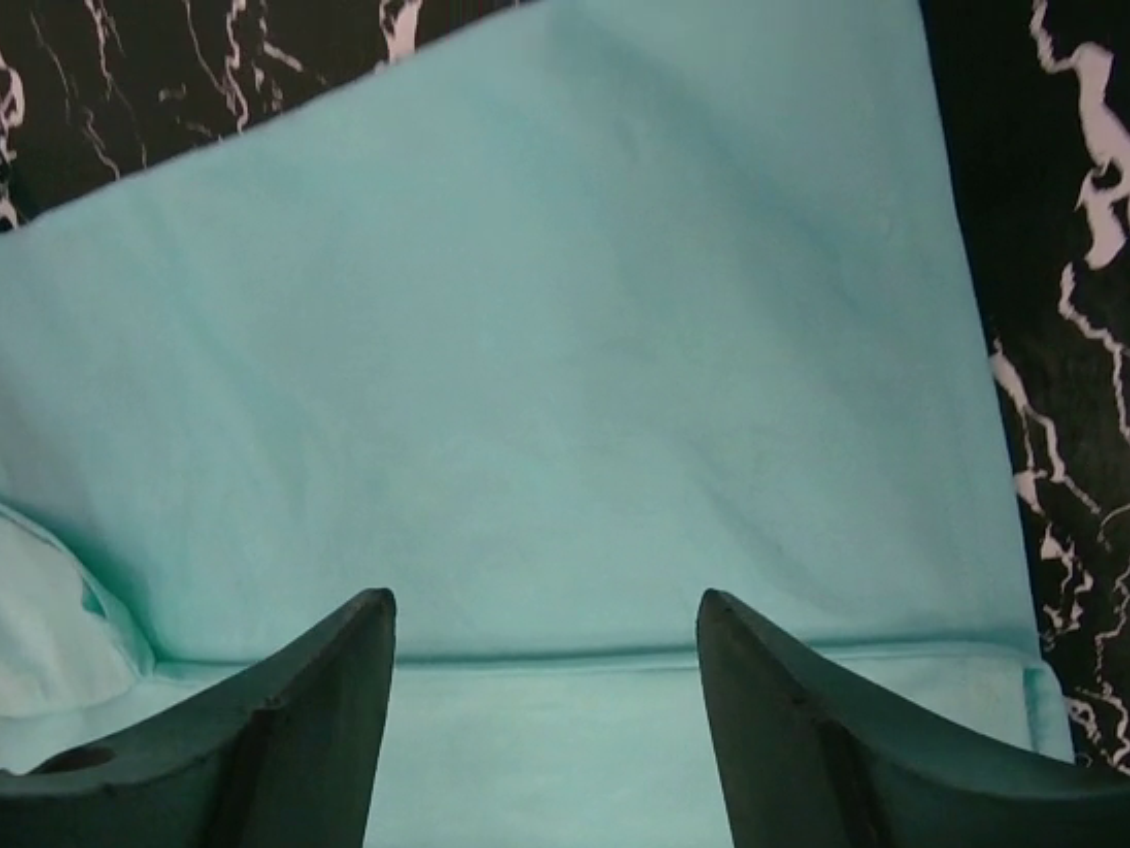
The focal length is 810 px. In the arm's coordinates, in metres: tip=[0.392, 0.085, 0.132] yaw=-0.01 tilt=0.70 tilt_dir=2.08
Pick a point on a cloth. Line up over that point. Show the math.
Cloth: at (566, 376)
Going straight down, the gripper lands at: (699, 463)
Error right in the image ≈ -0.045 m
Error up in the image ≈ 0.027 m
Image right, in the arm's axes = (cos(yaw), sin(yaw)) = (cos(-0.01), sin(-0.01)) = (1.000, -0.010)
Image up, in the arm's axes = (-sin(yaw), cos(yaw)) = (0.010, 1.000)
Move = error right · image right + error up · image up = -0.045 · (1.000, -0.010) + 0.027 · (0.010, 1.000) = (-0.045, 0.027) m
Target = tip + move = (0.392, 0.085) + (-0.045, 0.027) = (0.347, 0.112) m
Length of the move = √((-0.045)² + 0.027²) = 0.052 m
Lined up before the move (within 0.02 m)? 0.052 ≥ 0.02, so no
